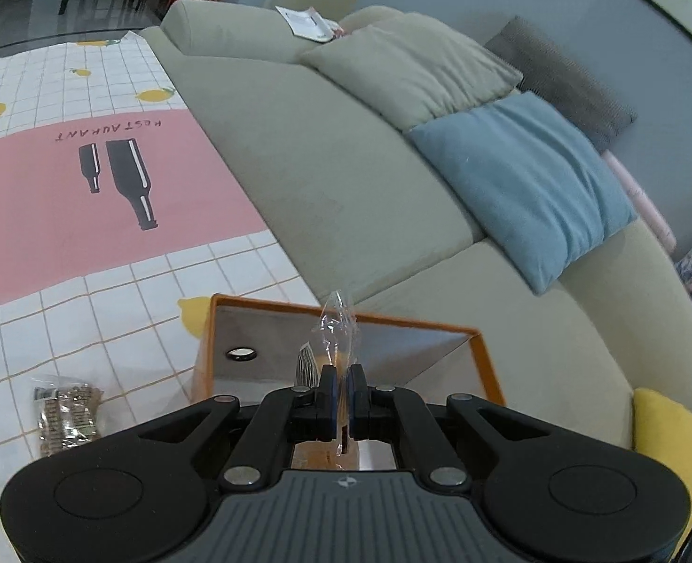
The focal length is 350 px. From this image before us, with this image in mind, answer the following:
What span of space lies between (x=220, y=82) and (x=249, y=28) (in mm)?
339

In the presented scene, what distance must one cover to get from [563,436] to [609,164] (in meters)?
1.04

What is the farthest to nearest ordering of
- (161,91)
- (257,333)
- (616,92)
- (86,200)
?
(616,92), (161,91), (86,200), (257,333)

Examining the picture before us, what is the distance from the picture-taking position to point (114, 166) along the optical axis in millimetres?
338

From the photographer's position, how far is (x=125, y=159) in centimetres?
35.2

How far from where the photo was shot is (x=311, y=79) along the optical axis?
0.75m

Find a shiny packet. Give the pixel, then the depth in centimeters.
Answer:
(67, 418), 16.3 centimeters

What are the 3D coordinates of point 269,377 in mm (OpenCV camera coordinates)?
(-63, 78, 274)

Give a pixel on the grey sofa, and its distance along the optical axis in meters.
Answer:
[344,173], 0.533 meters

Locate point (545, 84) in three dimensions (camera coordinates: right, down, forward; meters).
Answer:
(0.554, -0.555, 0.751)

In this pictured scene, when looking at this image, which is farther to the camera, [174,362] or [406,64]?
[406,64]

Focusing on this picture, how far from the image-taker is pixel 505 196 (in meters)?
0.60

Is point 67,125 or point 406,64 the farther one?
point 406,64

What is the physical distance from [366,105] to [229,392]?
0.72m

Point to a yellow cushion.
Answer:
[673, 437]

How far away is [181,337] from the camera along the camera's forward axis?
0.27m

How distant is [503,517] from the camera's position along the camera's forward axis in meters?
0.04

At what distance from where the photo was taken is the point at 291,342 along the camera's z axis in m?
0.23

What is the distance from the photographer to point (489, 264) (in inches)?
22.19

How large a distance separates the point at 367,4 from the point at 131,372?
170.6 centimetres
